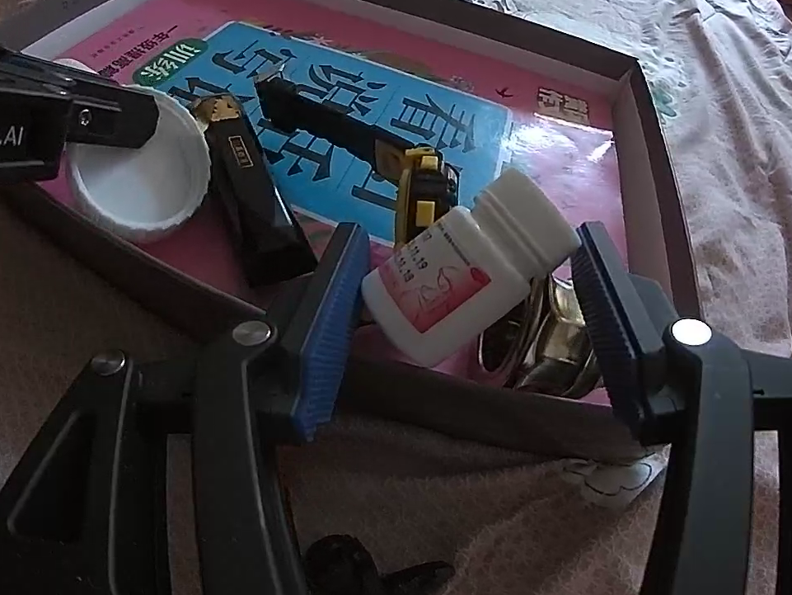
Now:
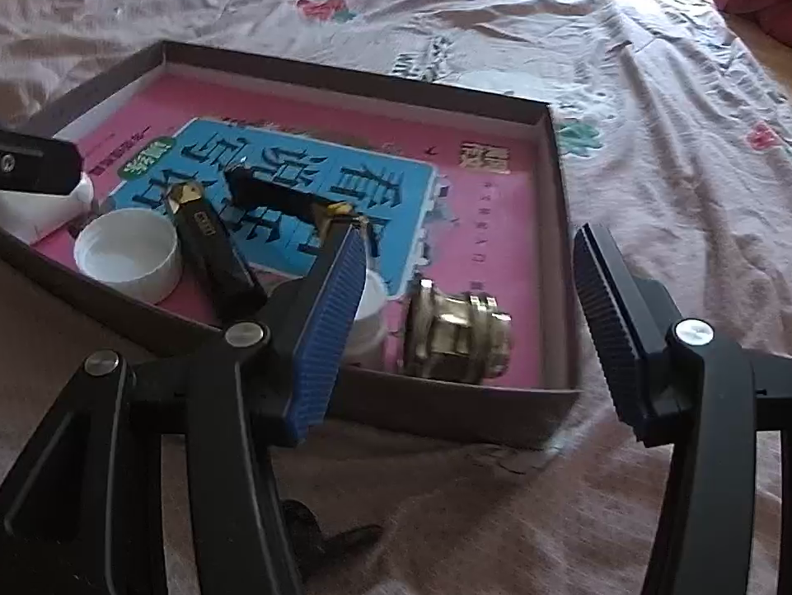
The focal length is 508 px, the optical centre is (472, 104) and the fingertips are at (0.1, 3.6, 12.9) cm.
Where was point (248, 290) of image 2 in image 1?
[287, 246]
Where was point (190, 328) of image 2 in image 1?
[211, 298]
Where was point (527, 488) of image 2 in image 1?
[628, 518]
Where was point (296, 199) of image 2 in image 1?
[351, 129]
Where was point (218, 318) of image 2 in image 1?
[246, 284]
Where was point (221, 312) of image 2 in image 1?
[249, 275]
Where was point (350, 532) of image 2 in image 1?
[411, 570]
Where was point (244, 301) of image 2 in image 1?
[280, 260]
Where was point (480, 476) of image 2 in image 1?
[564, 498]
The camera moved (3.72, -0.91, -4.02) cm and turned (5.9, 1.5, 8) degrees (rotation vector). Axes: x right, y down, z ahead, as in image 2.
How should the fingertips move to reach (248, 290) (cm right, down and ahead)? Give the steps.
Same point in image 1: (287, 246)
Lens distortion: too large to triangulate
Depth ≈ 17.0 cm
Right of the camera ≈ -8.5 cm
Down from the camera ≈ 7.1 cm
From the fingertips = (right, down, depth) - fingertips = (-8.5, 7.1, 17.0) - (0.1, 3.6, 12.9) = (-8.6, 3.5, 4.1) cm
Between the fingers? no
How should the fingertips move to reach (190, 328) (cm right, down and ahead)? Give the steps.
Same point in image 1: (211, 298)
Lens distortion: too large to triangulate
Depth ≈ 13.6 cm
Right of the camera ≈ -9.3 cm
Down from the camera ≈ 7.3 cm
From the fingertips = (right, down, depth) - fingertips = (-9.3, 7.3, 13.6) - (0.1, 3.6, 12.9) = (-9.4, 3.7, 0.7) cm
Between the fingers? no
